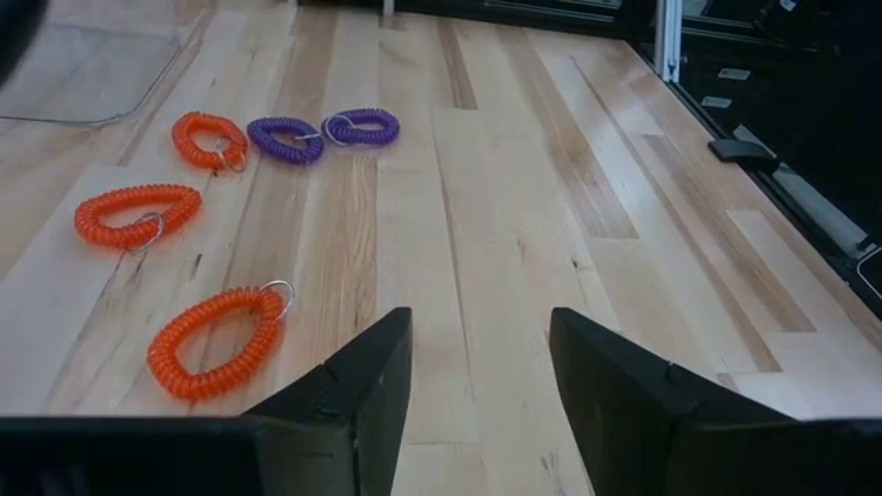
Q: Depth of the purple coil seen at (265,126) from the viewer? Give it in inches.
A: 12.7
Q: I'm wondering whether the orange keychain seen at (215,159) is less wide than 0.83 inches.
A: no
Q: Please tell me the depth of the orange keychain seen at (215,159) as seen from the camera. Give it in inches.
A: 11.5
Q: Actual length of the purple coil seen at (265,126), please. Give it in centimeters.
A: 5.7
